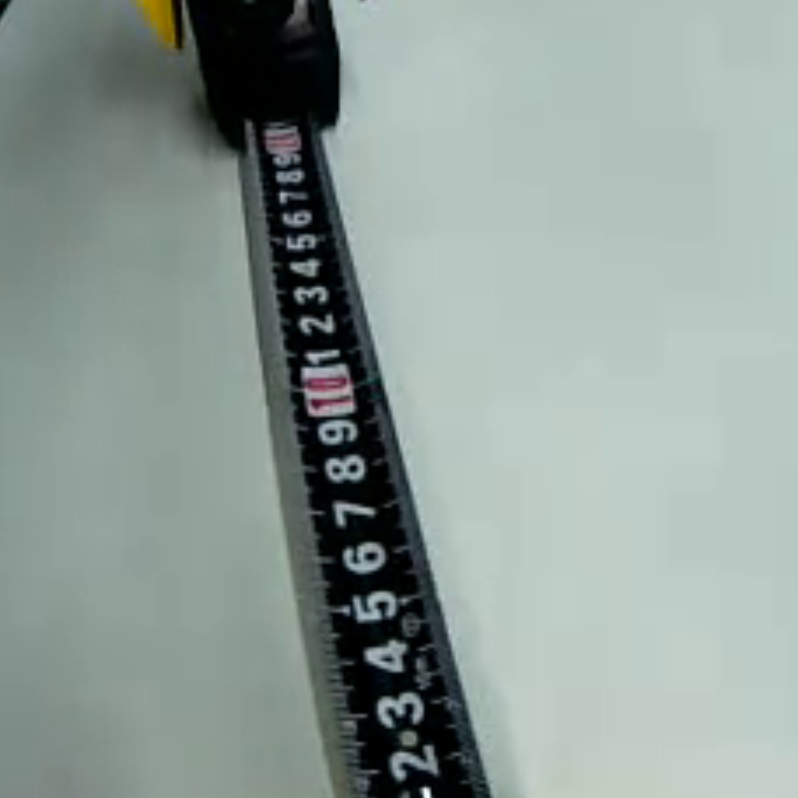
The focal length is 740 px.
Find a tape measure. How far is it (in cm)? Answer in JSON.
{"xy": [379, 652], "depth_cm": 13.2}
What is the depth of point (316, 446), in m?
0.15
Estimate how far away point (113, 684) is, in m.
0.14
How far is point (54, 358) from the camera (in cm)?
18.4
